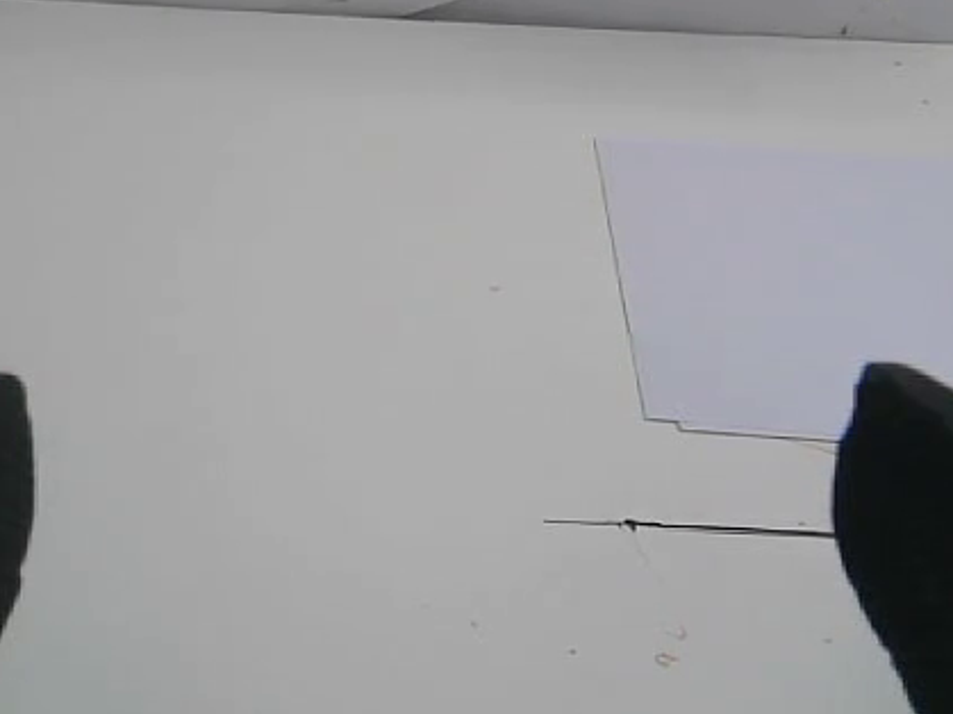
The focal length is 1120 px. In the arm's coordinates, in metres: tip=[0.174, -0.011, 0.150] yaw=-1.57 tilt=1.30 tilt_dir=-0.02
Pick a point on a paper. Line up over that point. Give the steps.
Paper: pixel (781, 271)
Spot straight below the gripper: below the image
Gap right in the image ~ 0.168 m
Gap up in the image ~ 0.297 m
Image right, in the arm's axes = (cos(yaw), sin(yaw)) = (cos(-1.57), sin(-1.57)) = (0.001, -1.000)
Image up, in the arm's axes = (-sin(yaw), cos(yaw)) = (1.000, 0.001)
Move = gap right * image right + gap up * image up = 0.168 * (0.001, -1.000) + 0.297 * (1.000, 0.001) = (0.297, -0.168) m
New position = tip + move = (0.174, -0.011) + (0.297, -0.168) = (0.471, -0.179) m
Distance to move = sqrt(0.297**2 + (-0.168)**2) = 0.341 m
Lined up to begin with (within 0.02 m)? 0.341 >= 0.02, so no
